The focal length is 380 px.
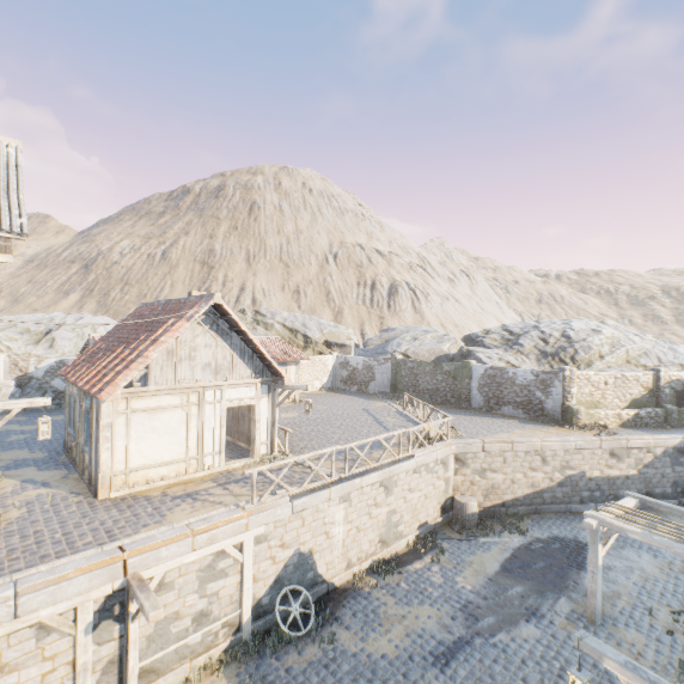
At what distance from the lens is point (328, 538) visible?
12254 mm

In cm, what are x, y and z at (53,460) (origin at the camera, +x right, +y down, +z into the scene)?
(-1054, 433, 1407)

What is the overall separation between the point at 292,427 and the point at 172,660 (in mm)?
11256

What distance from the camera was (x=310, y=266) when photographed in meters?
68.5

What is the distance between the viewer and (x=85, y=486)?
11908 millimetres

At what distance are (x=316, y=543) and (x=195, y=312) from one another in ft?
26.3

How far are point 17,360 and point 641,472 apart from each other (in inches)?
1387

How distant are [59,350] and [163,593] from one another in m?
23.5

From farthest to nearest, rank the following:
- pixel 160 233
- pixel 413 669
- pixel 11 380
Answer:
pixel 160 233, pixel 11 380, pixel 413 669

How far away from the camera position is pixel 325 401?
27650mm

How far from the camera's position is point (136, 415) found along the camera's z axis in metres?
11.6

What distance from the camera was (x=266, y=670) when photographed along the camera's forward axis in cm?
942

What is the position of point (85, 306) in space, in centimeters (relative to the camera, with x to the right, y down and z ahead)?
(-3905, -542, 5814)

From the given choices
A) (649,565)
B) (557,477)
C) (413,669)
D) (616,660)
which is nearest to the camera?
(616,660)

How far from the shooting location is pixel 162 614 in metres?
7.22

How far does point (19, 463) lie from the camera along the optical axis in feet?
45.1

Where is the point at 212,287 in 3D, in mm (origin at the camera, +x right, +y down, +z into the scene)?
(-20125, -8488, 59165)

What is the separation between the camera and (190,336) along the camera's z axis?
1248 centimetres

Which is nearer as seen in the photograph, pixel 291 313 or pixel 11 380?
pixel 11 380

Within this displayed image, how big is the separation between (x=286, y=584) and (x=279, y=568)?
0.61 m

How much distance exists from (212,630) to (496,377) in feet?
67.4

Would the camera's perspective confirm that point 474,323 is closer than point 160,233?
Yes

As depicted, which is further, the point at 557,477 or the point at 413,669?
the point at 557,477
